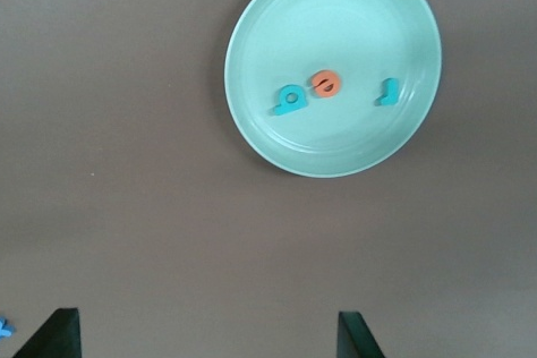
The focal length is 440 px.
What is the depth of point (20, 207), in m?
0.45
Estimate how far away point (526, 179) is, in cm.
47.2
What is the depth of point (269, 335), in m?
0.53
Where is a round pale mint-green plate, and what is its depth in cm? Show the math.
Position in the image: (343, 15)
Edge pixels: (226, 66), (440, 66)
Span in pixels = 440 − 226 = 214 px
True span ≈ 19.6 cm
Distance = focal length × true span ÷ span in pixels = 440 × 19.6 ÷ 214 = 40.3 cm
